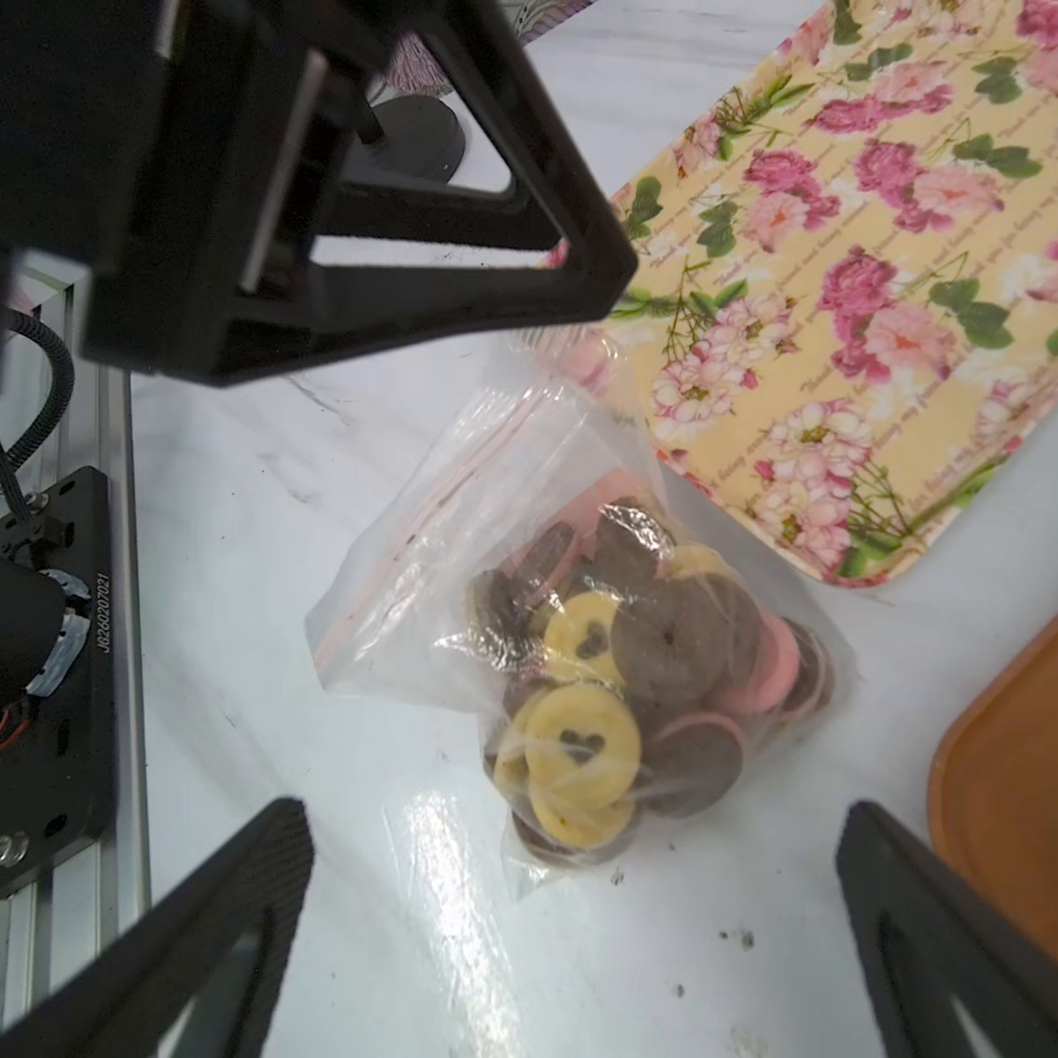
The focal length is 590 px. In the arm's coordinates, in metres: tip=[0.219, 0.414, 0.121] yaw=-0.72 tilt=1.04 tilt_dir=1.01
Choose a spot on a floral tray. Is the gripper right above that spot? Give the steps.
Floral tray: pixel (907, 229)
Going straight down, the gripper lands at: (663, 873)
Offset right in the image ≈ 0.125 m
Offset up in the image ≈ 0.228 m
Image right, in the arm's axes = (cos(yaw), sin(yaw)) = (cos(-0.72), sin(-0.72)) = (0.752, -0.659)
Image up, in the arm's axes = (-sin(yaw), cos(yaw)) = (0.659, 0.752)
Move = offset right · image right + offset up · image up = 0.125 · (0.752, -0.659) + 0.228 · (0.659, 0.752) = (0.244, 0.089) m
Goal = tip + move = (0.219, 0.414) + (0.244, 0.089) = (0.463, 0.503) m
Length of the move = √(0.244² + 0.089²) = 0.260 m
Lined up (within 0.02 m)? 0.260 ≥ 0.02, so no
